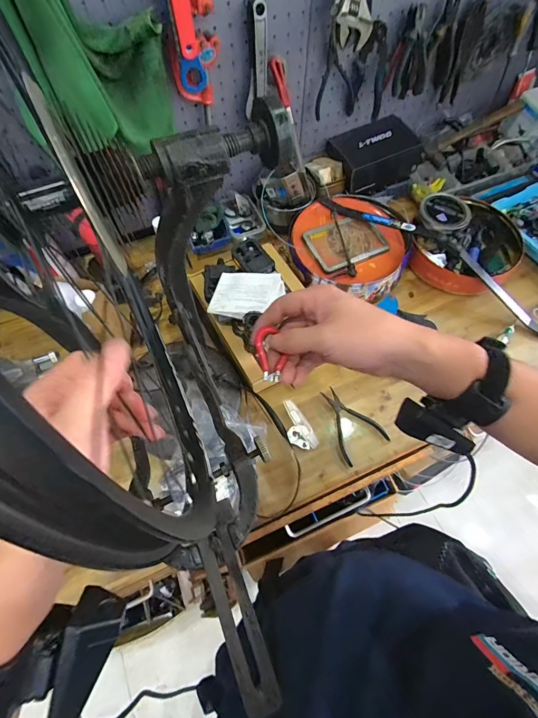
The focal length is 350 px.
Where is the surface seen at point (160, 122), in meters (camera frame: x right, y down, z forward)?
(-0.206, -0.449, 0.657)

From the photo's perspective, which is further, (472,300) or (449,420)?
(472,300)

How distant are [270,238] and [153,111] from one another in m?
0.413

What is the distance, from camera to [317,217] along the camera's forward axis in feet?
2.829

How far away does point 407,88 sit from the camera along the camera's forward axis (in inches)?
33.64

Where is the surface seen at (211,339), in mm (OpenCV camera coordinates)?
(-132, -46, 807)

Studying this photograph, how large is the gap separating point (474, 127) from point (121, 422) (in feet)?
4.158

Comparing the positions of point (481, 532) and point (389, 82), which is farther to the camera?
point (481, 532)

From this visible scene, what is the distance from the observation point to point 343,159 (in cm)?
93.4

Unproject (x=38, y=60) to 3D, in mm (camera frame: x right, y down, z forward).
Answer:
(-355, -460, 537)

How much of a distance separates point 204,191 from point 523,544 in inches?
69.58

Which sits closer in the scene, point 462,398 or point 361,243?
point 462,398

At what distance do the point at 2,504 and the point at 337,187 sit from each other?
101.0 cm

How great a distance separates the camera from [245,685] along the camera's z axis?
0.882 feet

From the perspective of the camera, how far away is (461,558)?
0.398 metres

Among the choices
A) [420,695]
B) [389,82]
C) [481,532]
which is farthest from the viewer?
[481,532]

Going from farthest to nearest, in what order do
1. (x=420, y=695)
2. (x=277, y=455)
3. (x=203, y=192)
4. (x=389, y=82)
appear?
(x=389, y=82), (x=277, y=455), (x=203, y=192), (x=420, y=695)

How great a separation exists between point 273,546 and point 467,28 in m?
1.505

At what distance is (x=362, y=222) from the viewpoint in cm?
86.3

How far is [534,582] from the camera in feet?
4.462

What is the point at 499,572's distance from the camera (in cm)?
140.8

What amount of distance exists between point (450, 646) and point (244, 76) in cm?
93.1

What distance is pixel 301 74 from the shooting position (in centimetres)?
75.9
